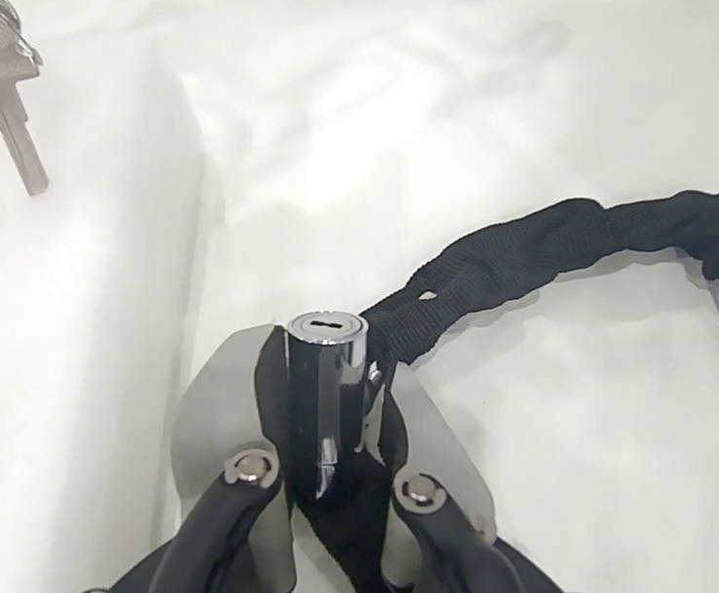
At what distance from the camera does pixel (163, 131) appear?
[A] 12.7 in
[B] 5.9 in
B
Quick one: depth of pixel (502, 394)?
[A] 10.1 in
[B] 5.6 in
B
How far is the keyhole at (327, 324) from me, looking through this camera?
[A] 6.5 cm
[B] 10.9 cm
B
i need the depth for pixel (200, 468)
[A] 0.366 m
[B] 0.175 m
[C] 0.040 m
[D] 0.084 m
D
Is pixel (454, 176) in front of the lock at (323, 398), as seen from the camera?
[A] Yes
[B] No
B
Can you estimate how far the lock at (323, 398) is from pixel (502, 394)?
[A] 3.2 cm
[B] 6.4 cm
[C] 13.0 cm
B
